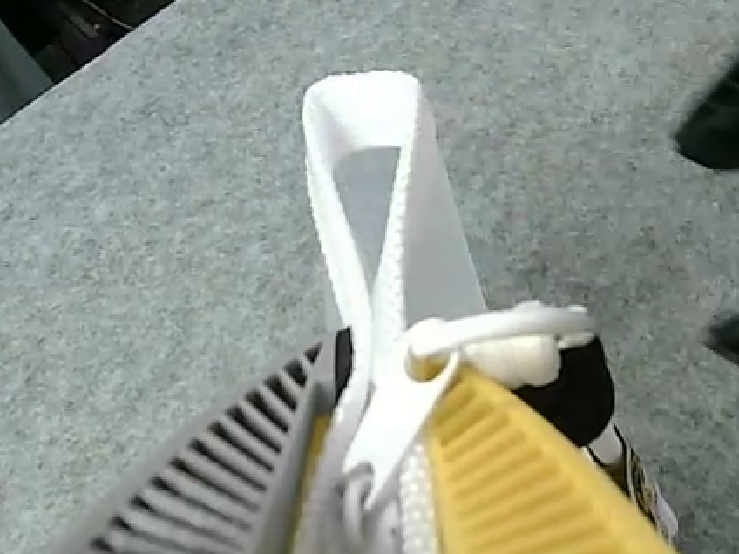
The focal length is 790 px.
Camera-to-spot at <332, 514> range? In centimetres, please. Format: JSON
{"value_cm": 11.2}
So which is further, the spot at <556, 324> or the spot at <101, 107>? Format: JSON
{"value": "spot at <101, 107>"}
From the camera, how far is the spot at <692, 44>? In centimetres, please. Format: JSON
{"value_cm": 39.6}
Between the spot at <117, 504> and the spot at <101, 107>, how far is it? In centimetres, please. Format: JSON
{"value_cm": 42.0}
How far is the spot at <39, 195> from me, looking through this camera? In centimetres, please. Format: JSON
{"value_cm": 45.0}
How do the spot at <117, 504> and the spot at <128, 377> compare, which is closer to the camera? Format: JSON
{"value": "spot at <117, 504>"}
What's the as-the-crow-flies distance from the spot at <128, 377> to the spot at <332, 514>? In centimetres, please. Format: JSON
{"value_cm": 29.0}
